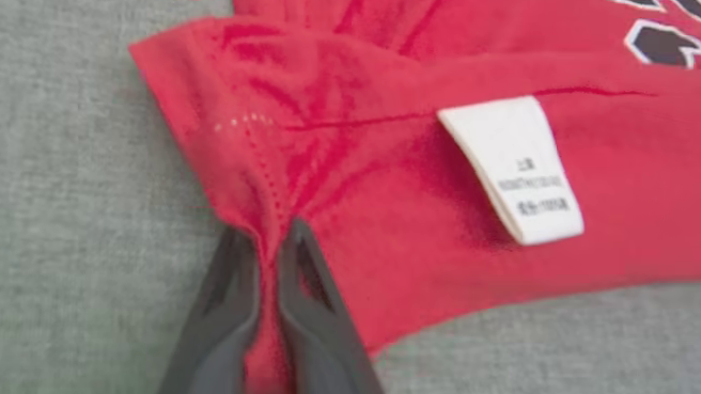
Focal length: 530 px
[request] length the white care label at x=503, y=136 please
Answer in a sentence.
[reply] The actual length of the white care label at x=503, y=136 is close to 1.3 inches.
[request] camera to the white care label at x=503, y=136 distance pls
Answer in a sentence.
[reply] From the viewpoint of this photo, the white care label at x=503, y=136 is 4.4 inches away.
